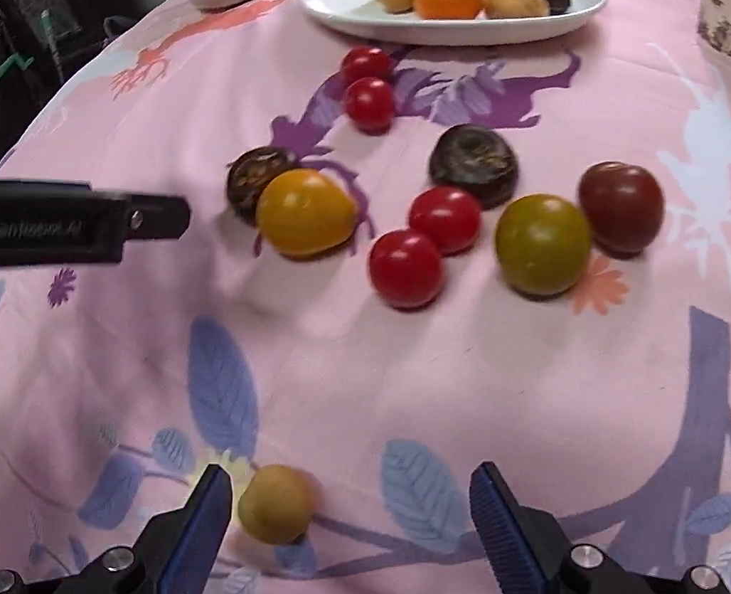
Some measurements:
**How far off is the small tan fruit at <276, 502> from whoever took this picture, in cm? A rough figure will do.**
13 cm

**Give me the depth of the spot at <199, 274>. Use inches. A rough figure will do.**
8 in

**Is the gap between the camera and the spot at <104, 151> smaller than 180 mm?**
no

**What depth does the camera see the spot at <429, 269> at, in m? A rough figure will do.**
0.16 m

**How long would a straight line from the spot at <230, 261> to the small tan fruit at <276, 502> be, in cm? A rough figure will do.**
12 cm

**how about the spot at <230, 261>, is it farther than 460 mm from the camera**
no

